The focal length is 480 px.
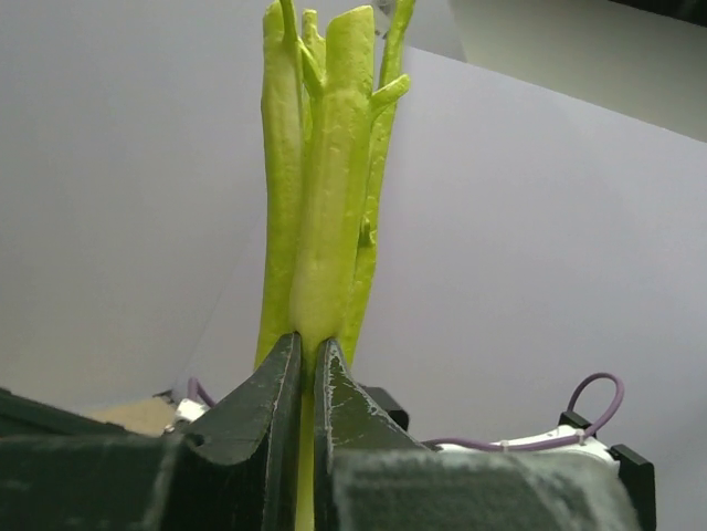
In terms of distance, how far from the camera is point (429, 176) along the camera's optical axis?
945mm

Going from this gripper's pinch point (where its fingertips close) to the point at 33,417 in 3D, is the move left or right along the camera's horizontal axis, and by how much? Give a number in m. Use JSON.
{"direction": "left", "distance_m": 0.299}

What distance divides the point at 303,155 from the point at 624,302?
820 millimetres

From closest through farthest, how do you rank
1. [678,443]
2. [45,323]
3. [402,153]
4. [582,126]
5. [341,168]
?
[341,168] < [45,323] < [678,443] < [582,126] < [402,153]

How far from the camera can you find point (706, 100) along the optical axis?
6.357ft

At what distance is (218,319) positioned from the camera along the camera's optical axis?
1.084 meters

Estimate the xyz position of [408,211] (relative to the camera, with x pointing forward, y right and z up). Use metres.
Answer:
(0.953, 0.107, 0.106)

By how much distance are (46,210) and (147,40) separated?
273mm

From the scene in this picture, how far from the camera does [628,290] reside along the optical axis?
0.813 m

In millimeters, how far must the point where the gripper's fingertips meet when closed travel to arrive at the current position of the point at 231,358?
966

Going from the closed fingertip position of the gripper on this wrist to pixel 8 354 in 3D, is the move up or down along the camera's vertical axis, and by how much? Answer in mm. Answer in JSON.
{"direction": "down", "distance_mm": 106}

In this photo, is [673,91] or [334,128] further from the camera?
[673,91]

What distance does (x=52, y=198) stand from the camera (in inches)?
24.81

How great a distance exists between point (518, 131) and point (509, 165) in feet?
0.218

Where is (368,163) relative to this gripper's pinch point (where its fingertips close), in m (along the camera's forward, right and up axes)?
(0.002, 0.018, 0.057)

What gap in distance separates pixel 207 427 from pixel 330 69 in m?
0.111

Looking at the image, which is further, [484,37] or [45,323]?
[484,37]

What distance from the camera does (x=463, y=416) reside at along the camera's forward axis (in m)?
0.878

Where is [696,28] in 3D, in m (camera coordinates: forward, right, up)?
(1.990, 1.401, 0.969)

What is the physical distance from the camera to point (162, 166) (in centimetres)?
77.0

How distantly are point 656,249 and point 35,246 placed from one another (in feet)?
3.141

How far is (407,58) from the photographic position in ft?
3.222

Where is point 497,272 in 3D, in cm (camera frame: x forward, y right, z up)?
(88.5, 26.4, -1.3)

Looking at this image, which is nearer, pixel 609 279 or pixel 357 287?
pixel 357 287

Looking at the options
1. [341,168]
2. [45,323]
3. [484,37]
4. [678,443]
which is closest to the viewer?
[341,168]

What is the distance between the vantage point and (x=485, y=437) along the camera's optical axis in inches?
33.94

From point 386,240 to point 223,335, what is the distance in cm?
43.2
